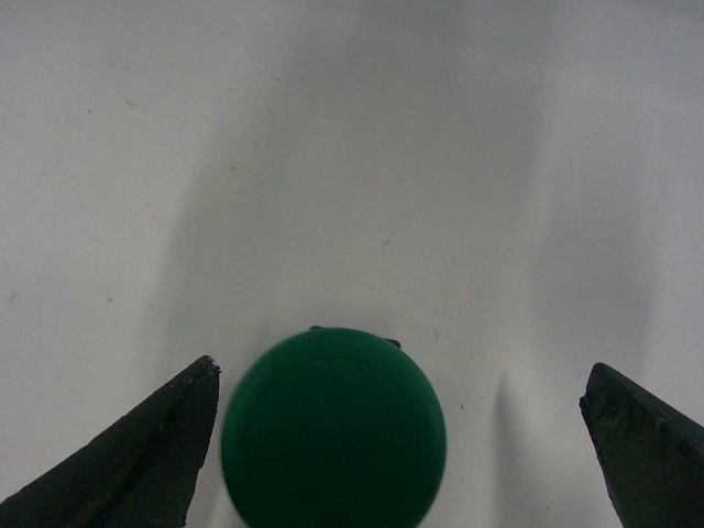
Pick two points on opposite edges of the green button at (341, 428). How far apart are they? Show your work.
True size ≈ 3.9 cm
Opposite edges: (223, 428), (443, 428)
Apparent size = 443 − 223 = 220 px
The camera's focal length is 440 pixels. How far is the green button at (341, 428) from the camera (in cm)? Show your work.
Distance = focal length × true size ÷ apparent size = 440 × 3.9 ÷ 220 = 7.8 cm
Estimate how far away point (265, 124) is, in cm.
16.5
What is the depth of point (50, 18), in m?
0.172
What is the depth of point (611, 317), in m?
0.156
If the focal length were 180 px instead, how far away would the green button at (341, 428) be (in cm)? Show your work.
Distance = focal length × true size ÷ apparent size = 180 × 3.9 ÷ 220 = 3.2 cm
